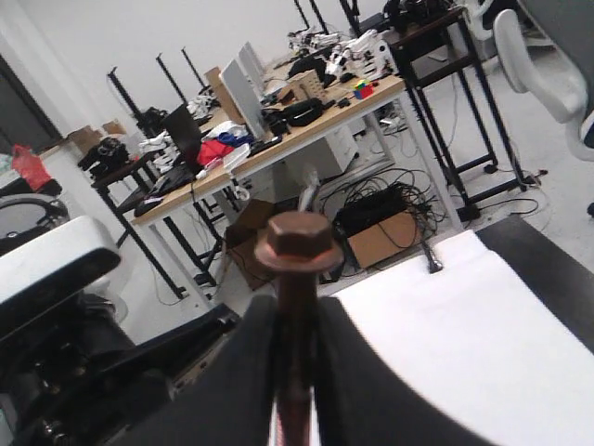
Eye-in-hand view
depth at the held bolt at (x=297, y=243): 0.3 ft.
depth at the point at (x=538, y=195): 6.6 ft.
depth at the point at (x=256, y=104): 7.4 ft.
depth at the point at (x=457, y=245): 2.3 ft.
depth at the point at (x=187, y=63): 15.6 ft.
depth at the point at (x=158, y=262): 9.1 ft.
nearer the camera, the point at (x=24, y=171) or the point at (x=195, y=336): The point at (x=195, y=336).
